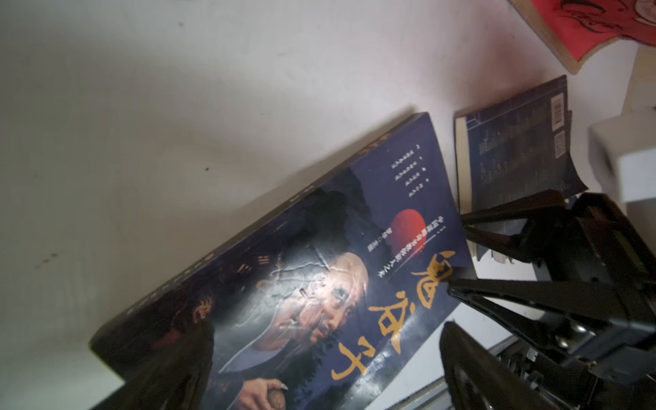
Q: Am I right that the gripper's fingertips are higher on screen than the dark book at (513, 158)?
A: no
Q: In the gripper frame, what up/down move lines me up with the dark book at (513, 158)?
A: up by 25mm
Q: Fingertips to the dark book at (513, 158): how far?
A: 236mm
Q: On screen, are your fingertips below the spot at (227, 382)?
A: no
